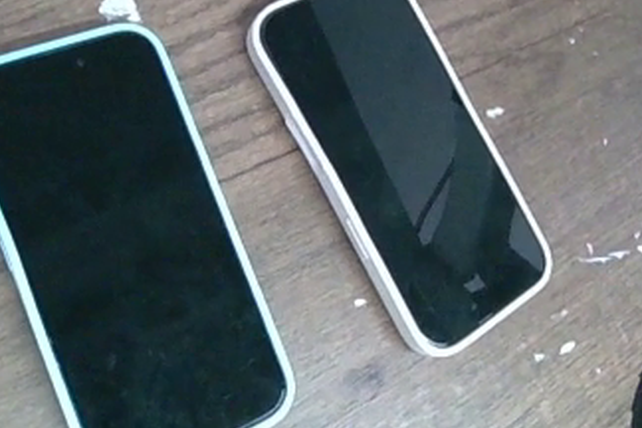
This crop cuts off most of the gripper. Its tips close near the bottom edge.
How far forward, along the gripper's axis, is the white case @ (294,119) from the tips of the jaws? Round it. Write numbers in words.
Answer:
twenty centimetres
Relative to my gripper, is the phone @ (149,318) on the left or the right?
Answer:
left
How far must I push the gripper forward so the fingertips line up with the phone @ (149,318)? Round it. Write numbers in words.
Answer:
fourteen centimetres
Is the robot's tool lined up with the white case @ (294,119), allowing 2.6 centimetres of error? (Y/N)
Answer:
N
